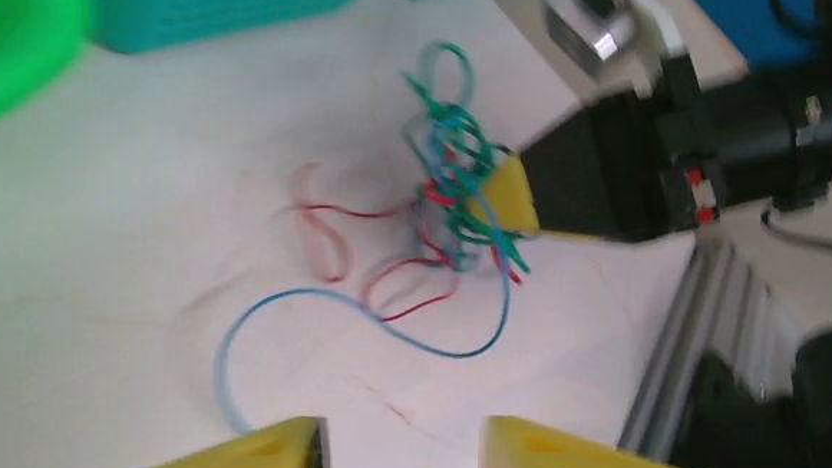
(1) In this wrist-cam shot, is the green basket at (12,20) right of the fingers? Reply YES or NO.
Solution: NO
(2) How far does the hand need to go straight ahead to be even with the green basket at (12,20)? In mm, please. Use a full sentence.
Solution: In the pointing direction, the distance still to close between the jaws and the green basket at (12,20) is 103 millimetres.
